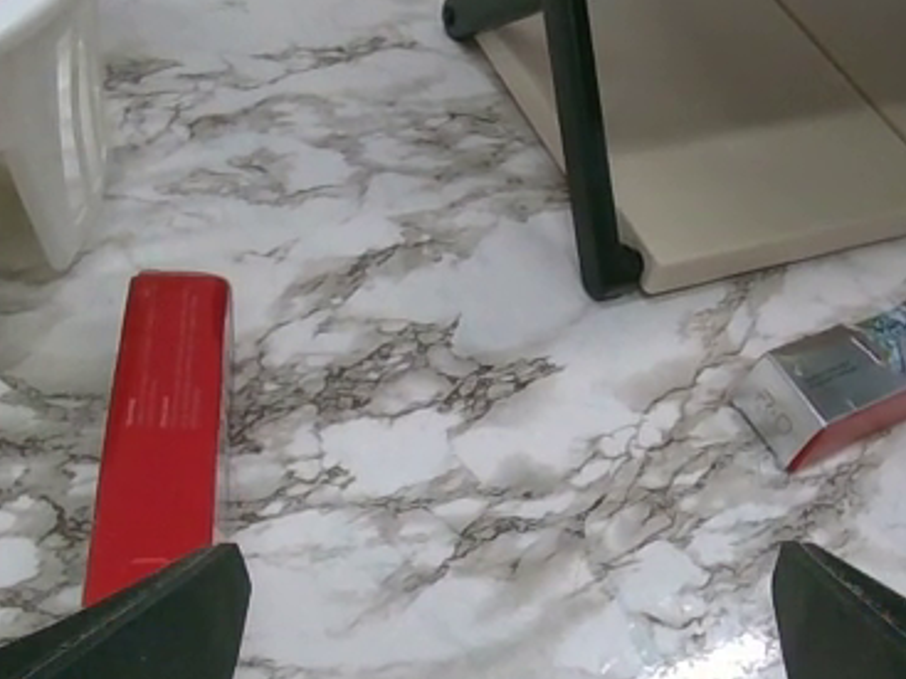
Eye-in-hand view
Would turning the camera left reduce the error in centring the red carton located at [166, 443]?

yes

Relative to the white basket located at [1, 85], is steering to the left a move away from or toward it?

toward

If I flick the white basket located at [1, 85] sideways toward whichever left-or-right border of the image is closest, does it go left or right?

left

